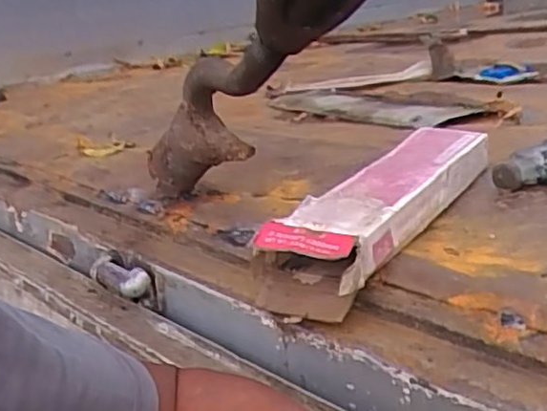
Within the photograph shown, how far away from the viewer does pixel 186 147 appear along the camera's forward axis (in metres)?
0.629

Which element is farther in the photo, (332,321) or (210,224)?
(210,224)

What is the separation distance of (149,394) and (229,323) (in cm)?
19.3

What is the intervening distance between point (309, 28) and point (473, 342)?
24.7cm

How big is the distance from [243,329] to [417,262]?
0.490 feet

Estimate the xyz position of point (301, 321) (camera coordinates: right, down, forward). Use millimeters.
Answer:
(20, 84, 467)

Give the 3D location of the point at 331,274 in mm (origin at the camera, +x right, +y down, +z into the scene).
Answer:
(43, 51, 476)

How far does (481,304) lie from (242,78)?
27.1cm

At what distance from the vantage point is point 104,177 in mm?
824

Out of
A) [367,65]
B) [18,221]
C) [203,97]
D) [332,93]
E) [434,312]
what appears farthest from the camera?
[367,65]

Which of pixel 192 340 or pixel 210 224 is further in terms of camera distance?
pixel 210 224

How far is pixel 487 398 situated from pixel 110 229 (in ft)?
1.544

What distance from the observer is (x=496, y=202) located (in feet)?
2.040

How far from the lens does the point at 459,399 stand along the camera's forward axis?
380 millimetres

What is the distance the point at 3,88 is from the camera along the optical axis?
1.884m

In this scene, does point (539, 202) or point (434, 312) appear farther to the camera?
point (539, 202)

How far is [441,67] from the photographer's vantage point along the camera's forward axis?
133.3 cm

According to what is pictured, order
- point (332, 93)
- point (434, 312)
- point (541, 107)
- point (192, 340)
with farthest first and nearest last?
point (332, 93) > point (541, 107) > point (192, 340) > point (434, 312)

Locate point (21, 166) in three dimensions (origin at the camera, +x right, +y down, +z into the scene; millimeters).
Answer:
(-380, -58, 972)

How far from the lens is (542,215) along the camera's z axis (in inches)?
22.30

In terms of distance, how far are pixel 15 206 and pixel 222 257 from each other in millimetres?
392

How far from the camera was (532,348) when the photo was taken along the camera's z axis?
0.387m

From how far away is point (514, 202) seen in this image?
61.2cm
